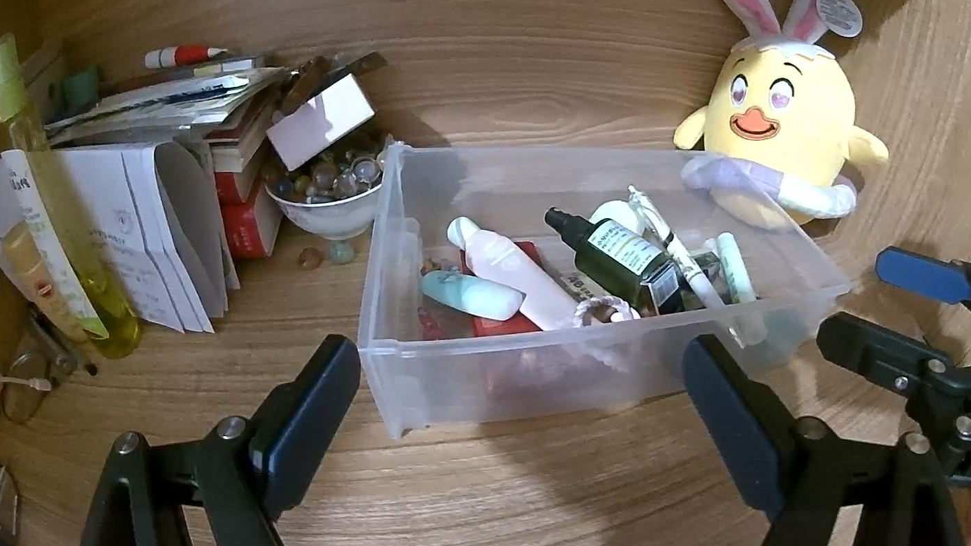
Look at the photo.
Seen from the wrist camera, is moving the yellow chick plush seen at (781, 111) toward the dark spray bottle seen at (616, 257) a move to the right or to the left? left
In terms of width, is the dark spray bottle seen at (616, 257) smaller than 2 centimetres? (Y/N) N
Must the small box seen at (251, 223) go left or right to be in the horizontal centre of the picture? right
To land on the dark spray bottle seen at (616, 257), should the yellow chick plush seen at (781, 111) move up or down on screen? down
